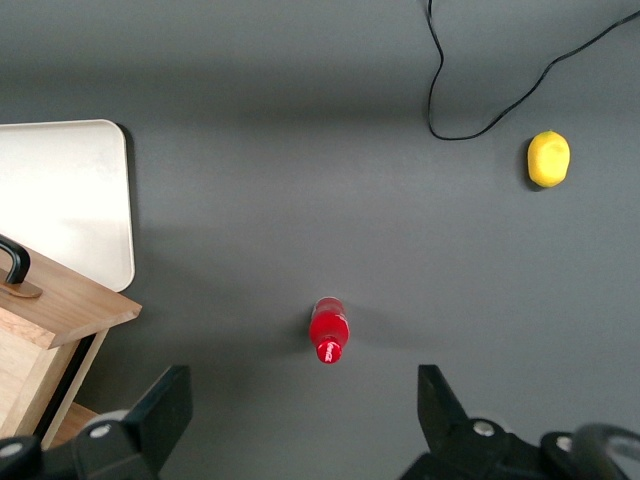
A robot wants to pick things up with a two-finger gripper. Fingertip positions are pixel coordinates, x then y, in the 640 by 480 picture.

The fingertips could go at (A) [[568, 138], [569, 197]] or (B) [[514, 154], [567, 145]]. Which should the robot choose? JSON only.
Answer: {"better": "B", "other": "misses"}

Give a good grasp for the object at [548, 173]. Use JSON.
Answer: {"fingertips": [[539, 130], [540, 190]]}

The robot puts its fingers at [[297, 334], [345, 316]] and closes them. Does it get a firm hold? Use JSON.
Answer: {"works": false, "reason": "slips"}

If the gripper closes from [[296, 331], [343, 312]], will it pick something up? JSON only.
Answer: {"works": false, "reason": "misses"}

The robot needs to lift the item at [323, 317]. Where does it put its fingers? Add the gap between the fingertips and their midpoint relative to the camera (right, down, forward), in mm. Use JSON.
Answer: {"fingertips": [[303, 345], [352, 337]], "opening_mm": 59, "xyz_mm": [4, 119, 453]}

